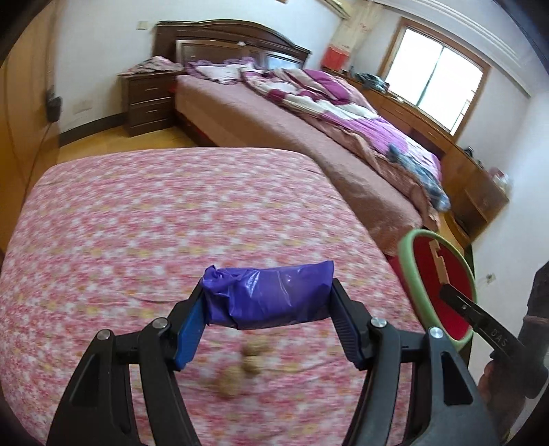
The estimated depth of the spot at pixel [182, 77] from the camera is 125 centimeters.
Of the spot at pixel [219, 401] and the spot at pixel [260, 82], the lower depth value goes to the spot at pixel [219, 401].
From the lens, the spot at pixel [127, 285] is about 17 centimeters away.
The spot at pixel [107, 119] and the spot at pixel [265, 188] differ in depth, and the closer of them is the spot at pixel [265, 188].
